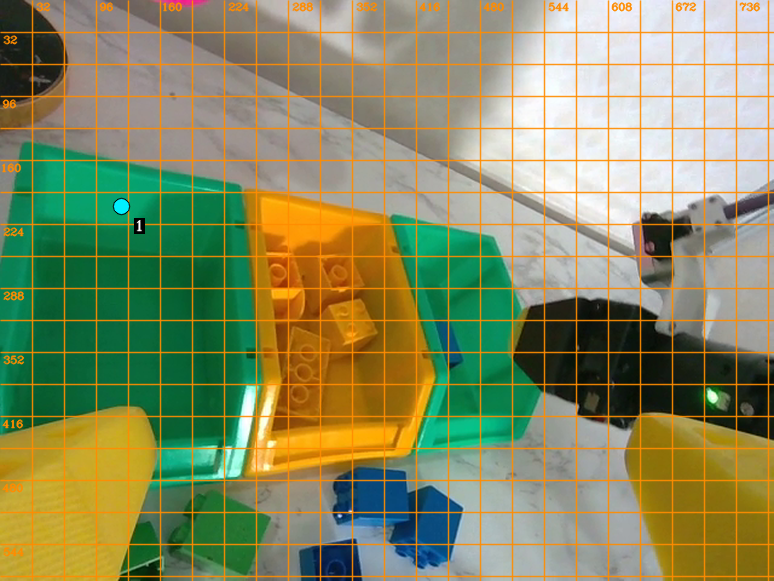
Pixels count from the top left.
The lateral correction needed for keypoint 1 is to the left.
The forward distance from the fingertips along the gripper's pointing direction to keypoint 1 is 209 mm.
